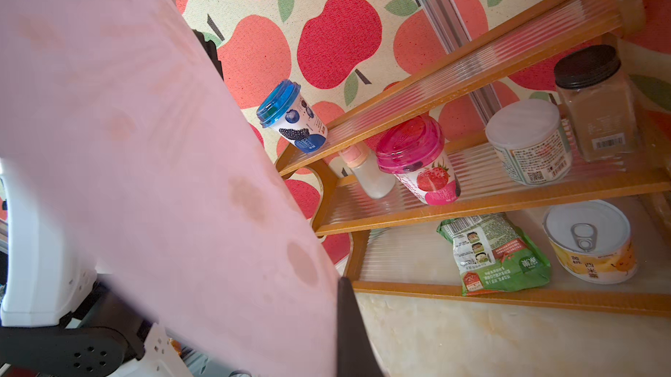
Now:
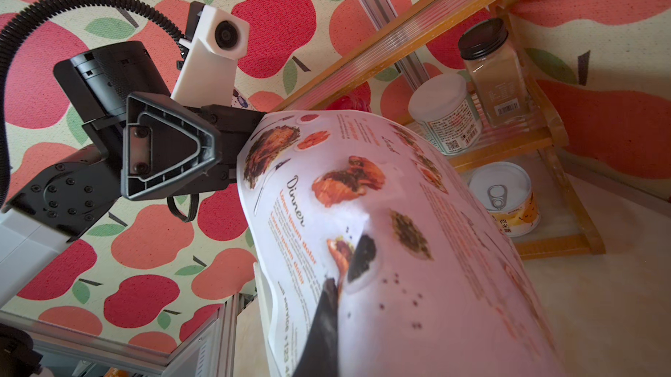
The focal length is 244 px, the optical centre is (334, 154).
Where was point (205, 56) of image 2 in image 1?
moved
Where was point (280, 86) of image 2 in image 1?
[340, 97]
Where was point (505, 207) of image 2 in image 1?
[595, 250]
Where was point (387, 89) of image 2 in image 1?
[447, 105]
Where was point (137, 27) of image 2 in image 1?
[223, 39]
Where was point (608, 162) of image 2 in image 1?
out of view
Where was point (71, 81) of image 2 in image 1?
moved
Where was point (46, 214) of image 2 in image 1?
moved
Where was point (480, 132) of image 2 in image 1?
[569, 165]
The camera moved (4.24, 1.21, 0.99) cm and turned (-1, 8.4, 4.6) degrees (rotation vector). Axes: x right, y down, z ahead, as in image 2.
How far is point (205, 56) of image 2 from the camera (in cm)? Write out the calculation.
Match in image 1: it moved, so can't triangulate
Estimated depth ≈ 17.0 cm
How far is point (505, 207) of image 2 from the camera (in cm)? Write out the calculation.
Match in image 1: (595, 250)
Lens distortion: small
With the camera's turn undone = (595, 250) rotated by (1, -8.4, -4.6) degrees = (533, 216)
Disparity in x = 533 − 505 = 28 px
Pixels from centre = 533 − 334 = 199 px
Depth = (focal length × move right − pixels from centre × move ahead) ÷ disparity = (244 × 4.24 − 199 × 0.99) ÷ 28 = (1034.56 − 197.01) ÷ 28 = 837.55 ÷ 28 = 29.9 cm
